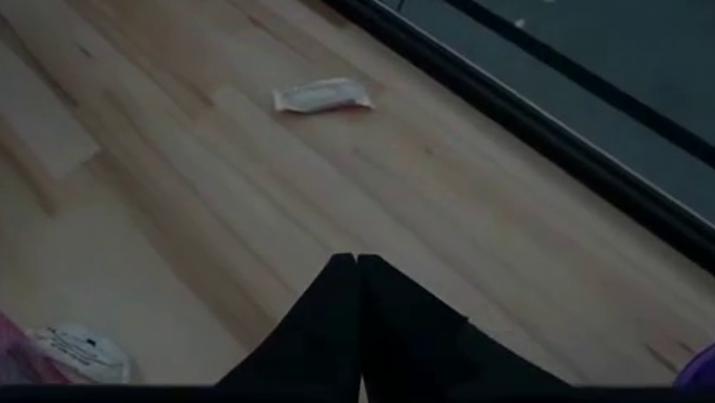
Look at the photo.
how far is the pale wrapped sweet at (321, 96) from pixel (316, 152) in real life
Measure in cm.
I'd say 5.0 cm.
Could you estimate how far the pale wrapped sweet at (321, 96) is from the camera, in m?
Roughly 0.445 m.
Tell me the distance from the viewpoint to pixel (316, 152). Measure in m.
0.430 m.
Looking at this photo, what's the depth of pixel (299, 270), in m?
Somewhere near 0.380 m.
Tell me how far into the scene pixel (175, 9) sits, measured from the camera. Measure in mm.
The depth is 496 mm.
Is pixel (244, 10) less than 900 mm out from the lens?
yes
